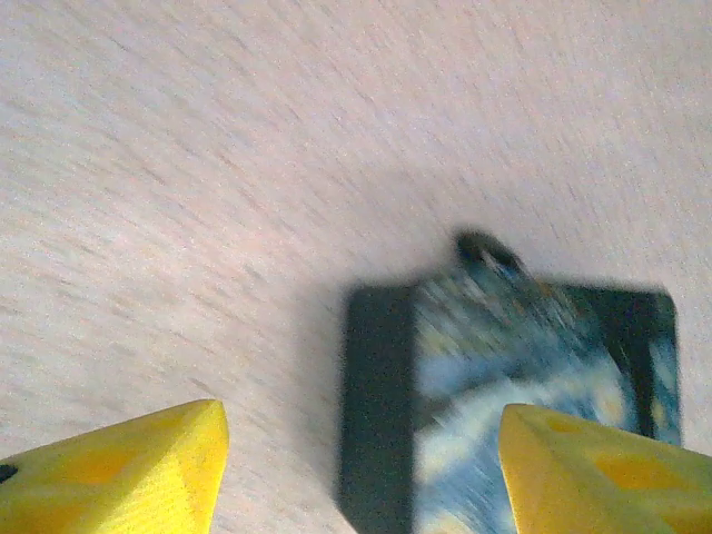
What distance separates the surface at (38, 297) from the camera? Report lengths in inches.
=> Its depth is about 6.9 inches.
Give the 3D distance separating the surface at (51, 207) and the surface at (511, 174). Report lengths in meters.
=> Estimated: 0.262 meters.
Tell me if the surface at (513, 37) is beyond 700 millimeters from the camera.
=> no
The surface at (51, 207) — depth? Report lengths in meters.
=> It's about 0.179 meters away.
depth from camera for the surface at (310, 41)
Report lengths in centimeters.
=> It's about 23.6 centimeters away.
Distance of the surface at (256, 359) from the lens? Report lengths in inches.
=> I'd say 8.3 inches.
